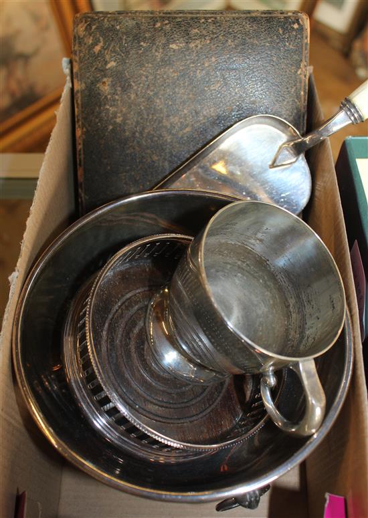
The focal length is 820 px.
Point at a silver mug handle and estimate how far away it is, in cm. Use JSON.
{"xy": [310, 398], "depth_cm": 42.2}
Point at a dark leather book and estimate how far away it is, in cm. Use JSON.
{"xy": [175, 89], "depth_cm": 55.7}
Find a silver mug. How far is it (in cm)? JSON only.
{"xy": [251, 305], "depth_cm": 48.9}
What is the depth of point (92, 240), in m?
0.511
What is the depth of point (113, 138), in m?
0.559
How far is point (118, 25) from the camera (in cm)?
55.2
